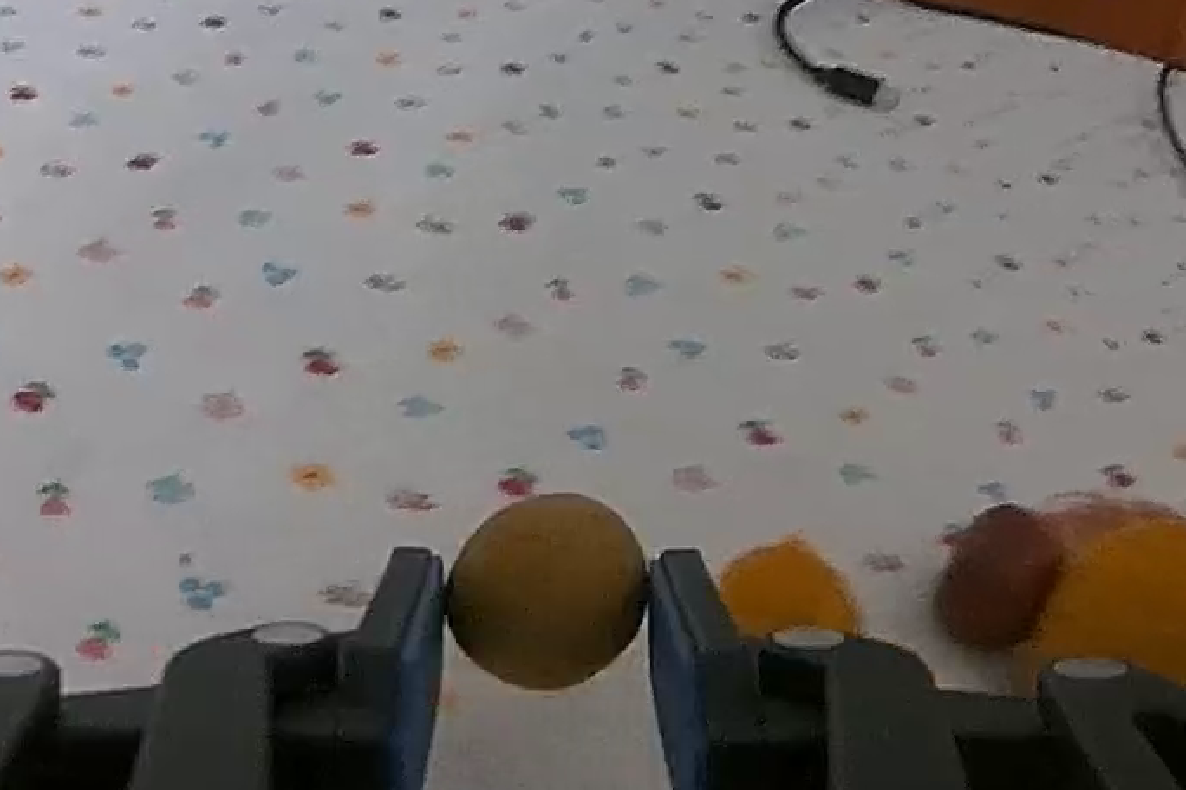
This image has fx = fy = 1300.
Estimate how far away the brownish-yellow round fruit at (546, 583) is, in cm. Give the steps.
Actual span ≈ 2.4 cm
Opposite edges: (546, 494), (546, 692)
Span in the image = 692 − 494 = 198 px
Depth = focal length × actual span / span in the image = 1300 × 2.4 / 198 = 15.8 cm
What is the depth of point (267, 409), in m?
0.24
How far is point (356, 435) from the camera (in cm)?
23.8
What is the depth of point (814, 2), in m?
0.51
